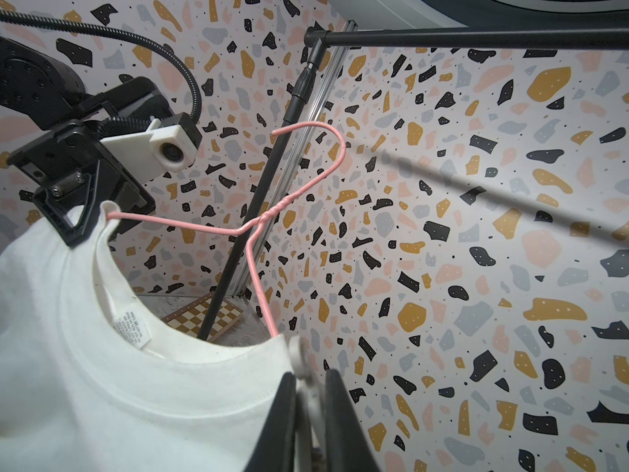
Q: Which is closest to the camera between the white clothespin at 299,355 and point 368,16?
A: Should be the white clothespin at 299,355.
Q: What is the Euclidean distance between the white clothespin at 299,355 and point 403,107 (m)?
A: Approximately 0.736 m.
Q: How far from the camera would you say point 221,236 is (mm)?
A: 900 mm, roughly.
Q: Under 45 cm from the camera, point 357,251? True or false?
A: false
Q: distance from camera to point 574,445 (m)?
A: 0.399 m from the camera.
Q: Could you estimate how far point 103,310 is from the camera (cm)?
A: Approximately 17.8 cm.
